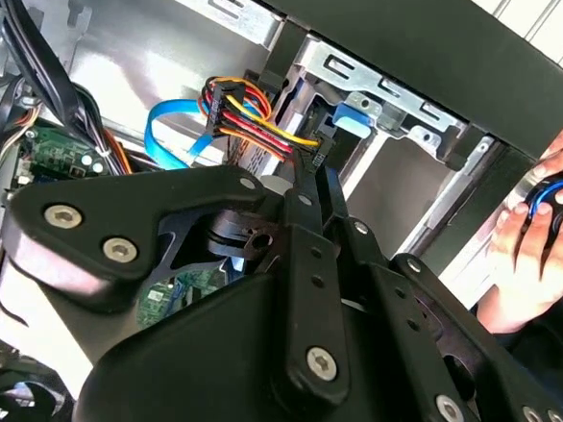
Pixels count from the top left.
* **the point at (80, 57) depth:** 280 millimetres
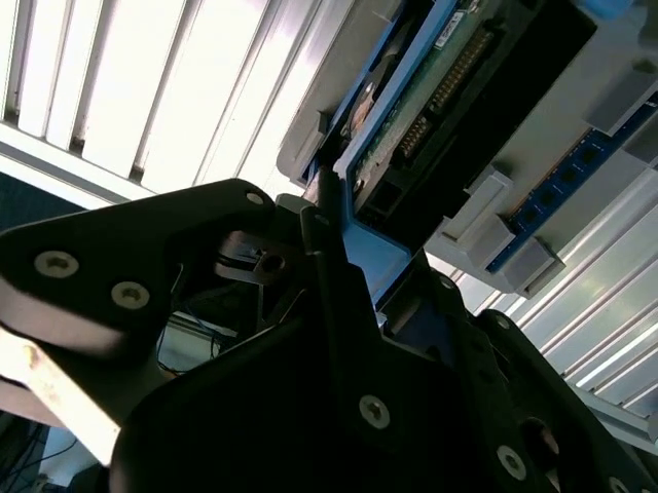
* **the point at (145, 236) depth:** 83 millimetres
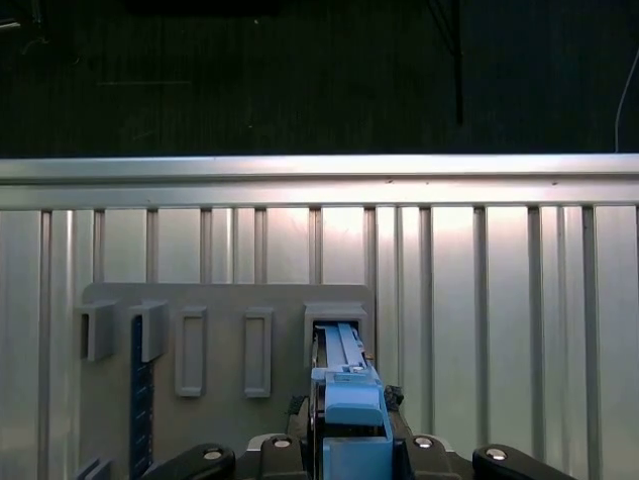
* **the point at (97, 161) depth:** 290 millimetres
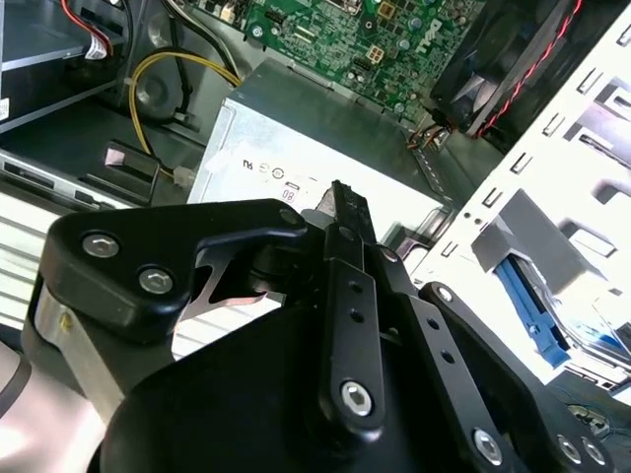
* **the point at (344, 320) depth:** 81 millimetres
